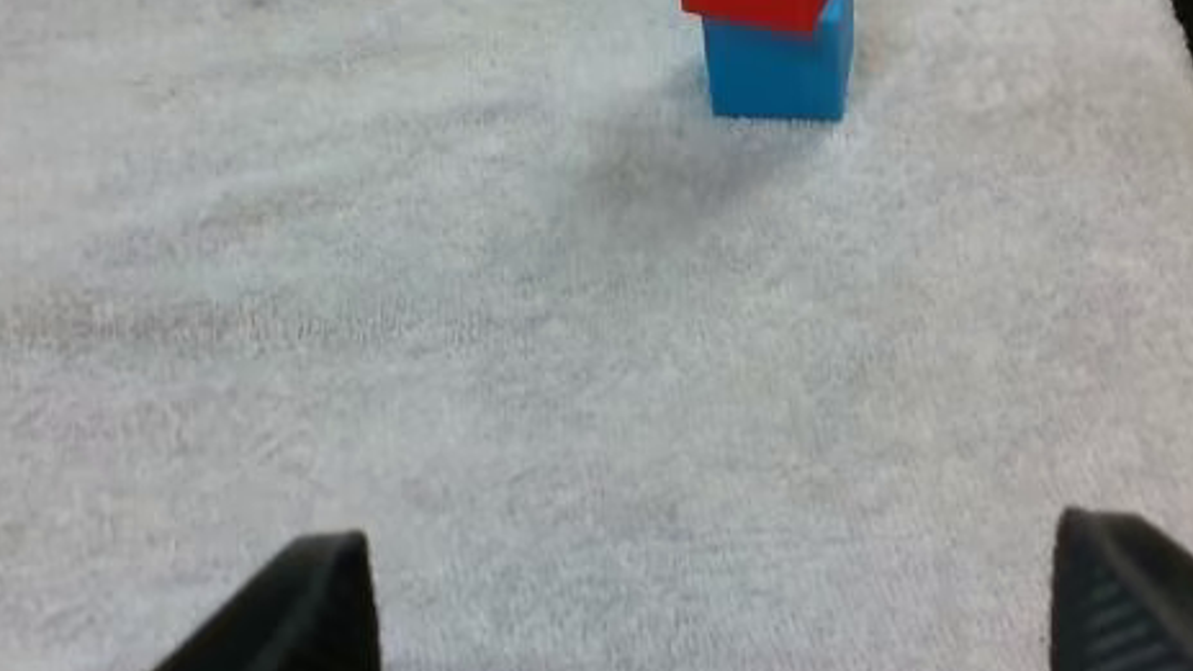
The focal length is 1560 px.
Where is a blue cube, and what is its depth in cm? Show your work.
Position in the image: (770, 73)
Endpoints: (705, 41), (852, 41)
Size in the image = 852 − 705 = 147 px
Actual size ≈ 4.2 cm
Depth = focal length × actual size / size in the image = 1560 × 4.2 / 147 = 44.6 cm
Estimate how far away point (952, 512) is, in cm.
37.5
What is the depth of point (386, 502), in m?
0.396
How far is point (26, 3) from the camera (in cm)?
55.6
